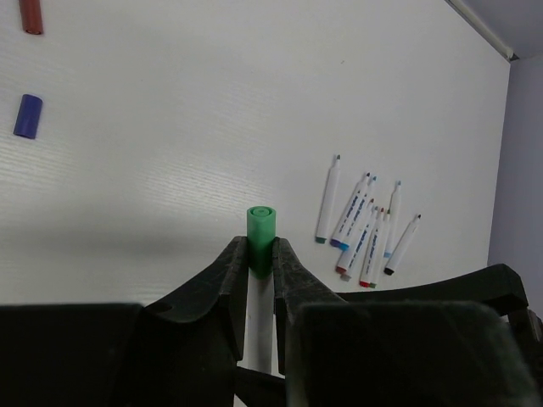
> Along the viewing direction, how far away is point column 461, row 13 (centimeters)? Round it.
roughly 58 cm
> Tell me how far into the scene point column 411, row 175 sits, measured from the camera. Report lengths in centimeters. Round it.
roughly 50 cm
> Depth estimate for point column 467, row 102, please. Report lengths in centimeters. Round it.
roughly 59 cm
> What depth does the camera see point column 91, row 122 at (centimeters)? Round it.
roughly 27 cm
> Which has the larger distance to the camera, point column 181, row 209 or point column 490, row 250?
point column 490, row 250
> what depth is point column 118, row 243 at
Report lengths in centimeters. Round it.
roughly 28 cm
